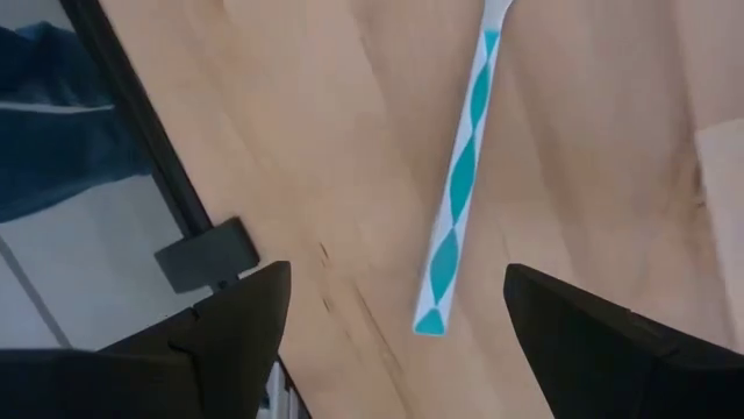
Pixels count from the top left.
Determine the axial distance between the fingertips and the white-and-teal handle. Give it in inches. 1.4
Would you need to slide right to line up with the white-and-teal handle? (yes/no) Yes.
